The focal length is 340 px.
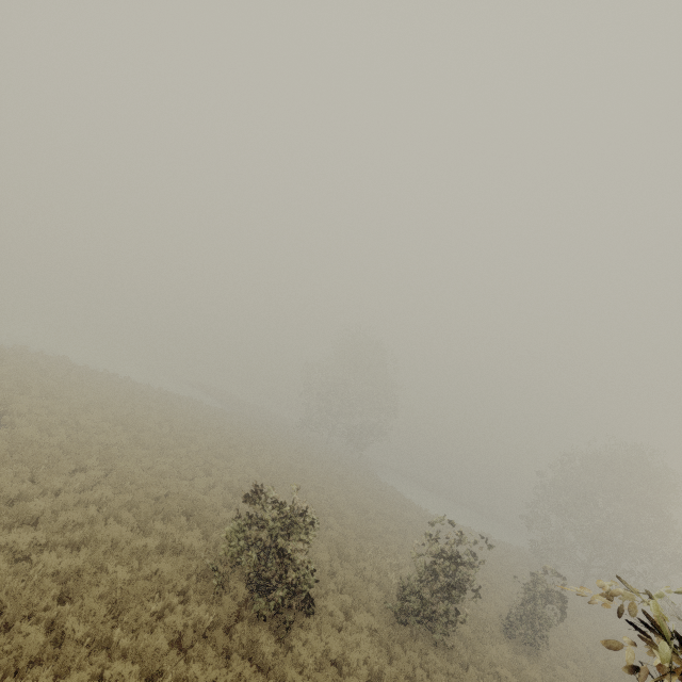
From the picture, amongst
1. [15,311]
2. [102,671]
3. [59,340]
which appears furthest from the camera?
[15,311]

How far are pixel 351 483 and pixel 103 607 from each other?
25.3m

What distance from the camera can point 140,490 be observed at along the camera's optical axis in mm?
11461

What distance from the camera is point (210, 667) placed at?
6391 millimetres

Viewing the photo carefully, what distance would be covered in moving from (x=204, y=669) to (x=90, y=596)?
2.65 m

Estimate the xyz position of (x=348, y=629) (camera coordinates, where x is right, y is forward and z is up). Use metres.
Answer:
(0.23, 9.94, -8.40)

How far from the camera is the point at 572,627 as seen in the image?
1984 cm

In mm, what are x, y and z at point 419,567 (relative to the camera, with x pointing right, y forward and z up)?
(2482, 10805, -7175)

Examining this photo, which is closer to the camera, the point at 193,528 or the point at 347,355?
the point at 193,528

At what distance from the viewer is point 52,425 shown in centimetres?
1380

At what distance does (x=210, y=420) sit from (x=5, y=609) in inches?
953

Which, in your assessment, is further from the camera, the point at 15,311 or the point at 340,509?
the point at 15,311

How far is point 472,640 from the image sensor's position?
12516 millimetres

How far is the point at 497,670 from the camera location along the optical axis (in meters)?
11.4

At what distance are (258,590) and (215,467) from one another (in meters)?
8.98

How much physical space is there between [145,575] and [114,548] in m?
1.29

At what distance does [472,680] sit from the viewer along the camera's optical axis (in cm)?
1003

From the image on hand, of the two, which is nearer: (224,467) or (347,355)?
(224,467)

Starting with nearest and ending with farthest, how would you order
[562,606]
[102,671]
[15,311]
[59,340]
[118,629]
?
1. [102,671]
2. [118,629]
3. [562,606]
4. [59,340]
5. [15,311]

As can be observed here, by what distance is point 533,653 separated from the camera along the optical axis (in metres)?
14.6

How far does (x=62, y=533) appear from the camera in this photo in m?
8.23
